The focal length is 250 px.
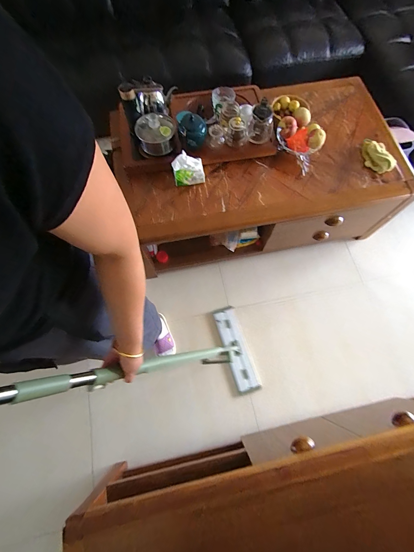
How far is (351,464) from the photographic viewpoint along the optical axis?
77.2cm

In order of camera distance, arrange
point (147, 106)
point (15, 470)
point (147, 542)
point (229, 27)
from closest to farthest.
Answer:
point (147, 542) < point (147, 106) < point (15, 470) < point (229, 27)

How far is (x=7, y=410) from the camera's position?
145.3 cm

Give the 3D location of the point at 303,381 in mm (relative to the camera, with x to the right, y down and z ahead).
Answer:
(481, 529, 1242)

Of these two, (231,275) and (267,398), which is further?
(231,275)

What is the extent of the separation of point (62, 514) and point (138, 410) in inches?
20.57

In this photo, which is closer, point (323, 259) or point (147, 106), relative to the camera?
point (147, 106)

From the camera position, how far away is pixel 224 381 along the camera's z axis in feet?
4.252

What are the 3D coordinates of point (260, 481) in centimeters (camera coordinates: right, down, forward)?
(17.0, 64.8, 78.4)

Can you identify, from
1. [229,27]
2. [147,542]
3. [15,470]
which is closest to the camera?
[147,542]

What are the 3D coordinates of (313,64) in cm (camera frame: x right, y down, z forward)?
(70.7, -140.1, 164.4)

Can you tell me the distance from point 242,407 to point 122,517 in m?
0.660

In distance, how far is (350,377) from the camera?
1329mm

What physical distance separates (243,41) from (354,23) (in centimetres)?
73.2

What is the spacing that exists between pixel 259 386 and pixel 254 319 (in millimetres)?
337

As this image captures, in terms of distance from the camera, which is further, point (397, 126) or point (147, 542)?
point (397, 126)

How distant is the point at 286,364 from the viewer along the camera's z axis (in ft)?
4.179

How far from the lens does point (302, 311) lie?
4.556ft

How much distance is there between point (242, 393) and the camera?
1.264 m

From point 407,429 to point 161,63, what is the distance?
2.402 meters

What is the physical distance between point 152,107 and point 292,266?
1103mm

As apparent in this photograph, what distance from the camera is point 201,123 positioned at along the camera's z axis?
1.050 m

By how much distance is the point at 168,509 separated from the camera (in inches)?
30.40
